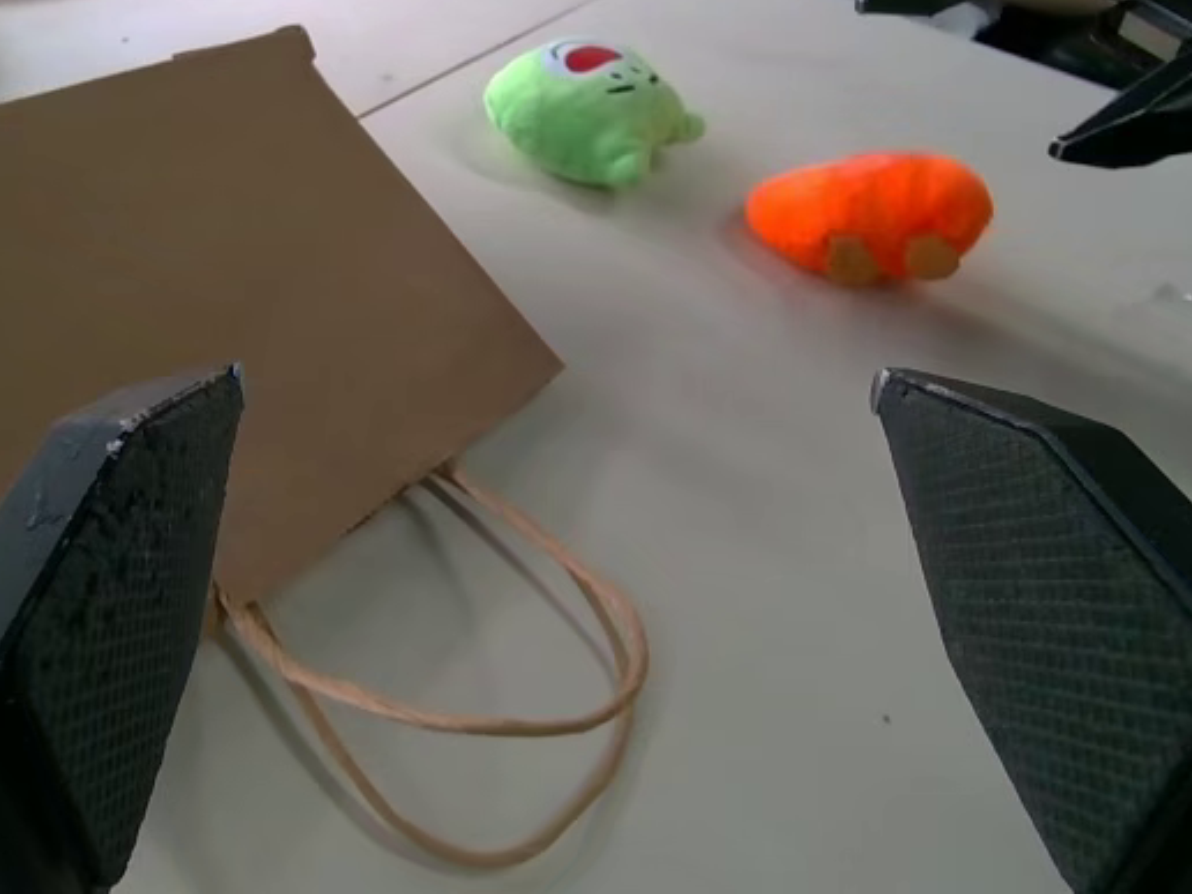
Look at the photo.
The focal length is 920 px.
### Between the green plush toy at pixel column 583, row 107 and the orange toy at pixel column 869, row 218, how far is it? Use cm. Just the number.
12.8

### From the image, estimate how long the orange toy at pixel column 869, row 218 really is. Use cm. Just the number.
9.5

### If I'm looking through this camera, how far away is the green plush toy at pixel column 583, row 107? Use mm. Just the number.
399

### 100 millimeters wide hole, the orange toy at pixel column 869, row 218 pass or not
Yes.

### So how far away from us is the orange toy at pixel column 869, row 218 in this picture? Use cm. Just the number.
36.8

